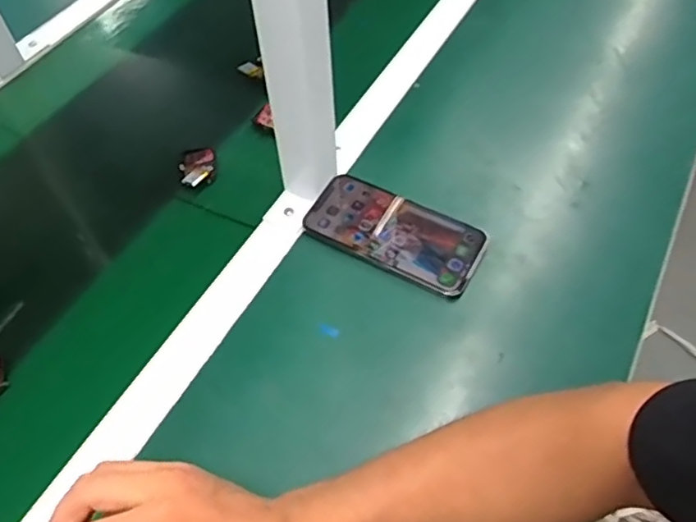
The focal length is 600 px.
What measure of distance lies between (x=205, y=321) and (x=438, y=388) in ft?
0.685

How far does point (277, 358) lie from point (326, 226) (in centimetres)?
13.2

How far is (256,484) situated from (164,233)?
25.8 centimetres

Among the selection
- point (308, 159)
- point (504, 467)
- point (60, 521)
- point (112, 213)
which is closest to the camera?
point (60, 521)

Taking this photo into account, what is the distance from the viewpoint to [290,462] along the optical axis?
0.448 metres

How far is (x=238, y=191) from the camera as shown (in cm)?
58.5

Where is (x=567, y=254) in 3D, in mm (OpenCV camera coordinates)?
(192, -6, 531)

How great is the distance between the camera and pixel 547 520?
35.9 centimetres

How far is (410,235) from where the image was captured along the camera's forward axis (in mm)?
535

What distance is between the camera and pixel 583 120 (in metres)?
0.610

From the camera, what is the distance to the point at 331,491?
0.365 meters

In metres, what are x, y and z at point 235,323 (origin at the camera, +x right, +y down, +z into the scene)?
(-0.093, 0.051, 0.491)

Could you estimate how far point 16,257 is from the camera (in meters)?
1.031

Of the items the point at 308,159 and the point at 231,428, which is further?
the point at 308,159

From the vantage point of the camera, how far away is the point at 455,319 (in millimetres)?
496

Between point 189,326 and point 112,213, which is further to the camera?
point 112,213

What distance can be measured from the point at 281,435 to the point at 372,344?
0.100 metres

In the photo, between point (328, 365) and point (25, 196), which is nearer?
point (328, 365)

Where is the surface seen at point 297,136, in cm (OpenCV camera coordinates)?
(-4.4, -10.7, 51.8)

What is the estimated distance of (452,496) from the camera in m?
0.358

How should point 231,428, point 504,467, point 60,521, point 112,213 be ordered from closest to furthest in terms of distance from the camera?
point 60,521, point 504,467, point 231,428, point 112,213

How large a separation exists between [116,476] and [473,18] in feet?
2.237

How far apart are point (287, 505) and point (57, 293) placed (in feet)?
2.851
